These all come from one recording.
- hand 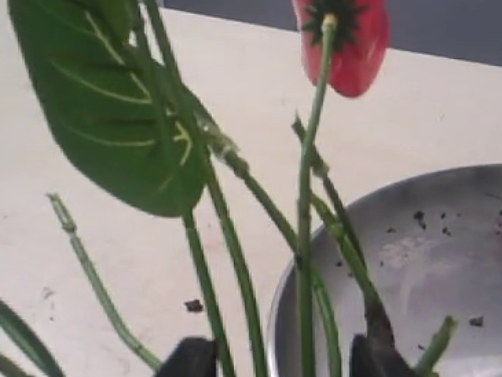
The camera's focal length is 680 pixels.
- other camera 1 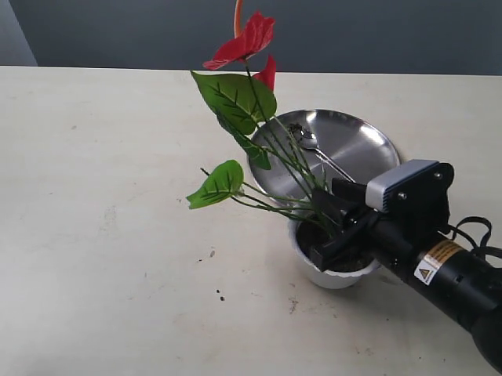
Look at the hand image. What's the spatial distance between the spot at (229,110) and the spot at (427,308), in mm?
about 248 mm

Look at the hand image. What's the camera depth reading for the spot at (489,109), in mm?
about 470 mm

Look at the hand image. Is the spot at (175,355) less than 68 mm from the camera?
nope

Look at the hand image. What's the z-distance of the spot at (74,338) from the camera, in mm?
about 320 mm

